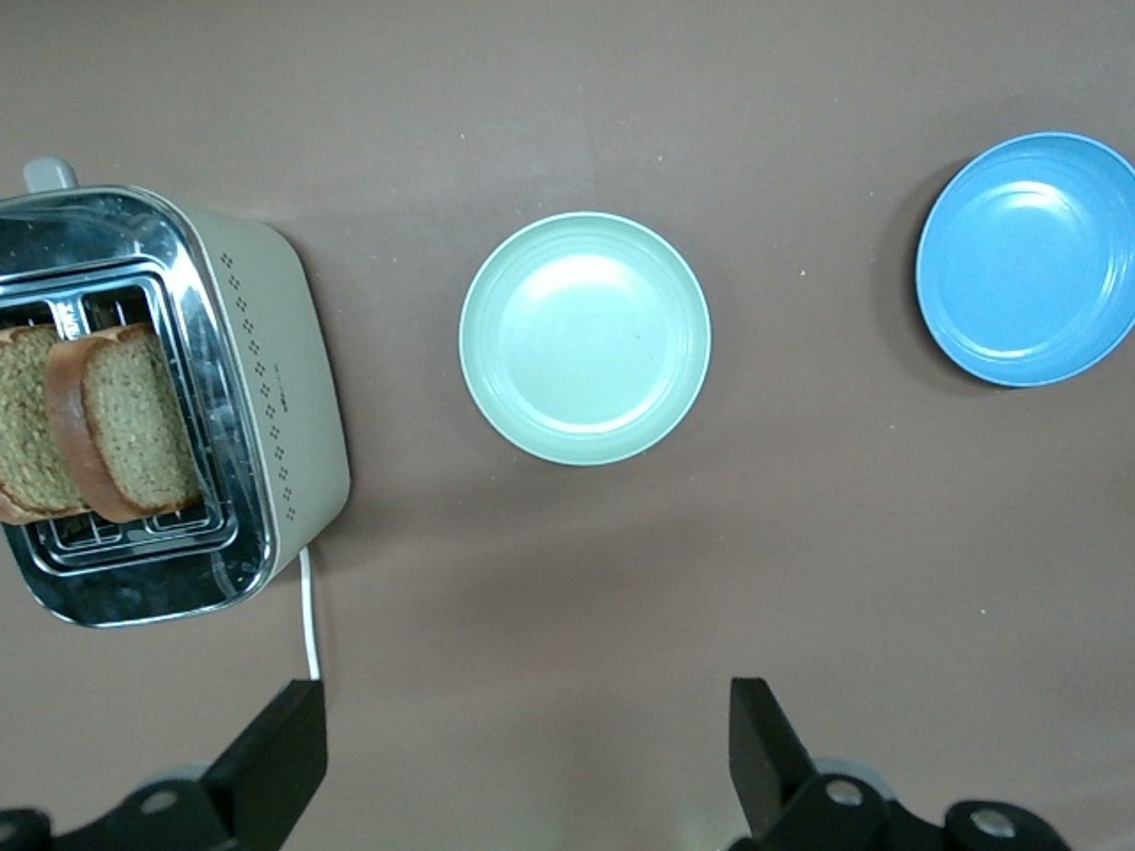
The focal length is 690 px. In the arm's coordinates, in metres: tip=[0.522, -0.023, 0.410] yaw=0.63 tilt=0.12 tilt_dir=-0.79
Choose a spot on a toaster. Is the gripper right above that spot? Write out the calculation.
Toaster: at (96, 257)
Going straight down, the gripper lands at: (551, 407)
Error right in the image ~ -0.238 m
Error up in the image ~ 0.118 m
Image right, in the arm's axes = (cos(yaw), sin(yaw)) = (cos(0.63), sin(0.63)) = (0.808, 0.589)
Image up, in the arm's axes = (-sin(yaw), cos(yaw)) = (-0.589, 0.808)
Move = error right * image right + error up * image up = -0.238 * (0.808, 0.589) + 0.118 * (-0.589, 0.808) = (-0.262, -0.045) m
Target = tip + move = (0.522, -0.023) + (-0.262, -0.045) = (0.260, -0.068) m
Length of the move = sqrt((-0.262)**2 + (-0.045)**2) = 0.266 m
Lined up (within 0.02 m)? 0.266 >= 0.02, so no
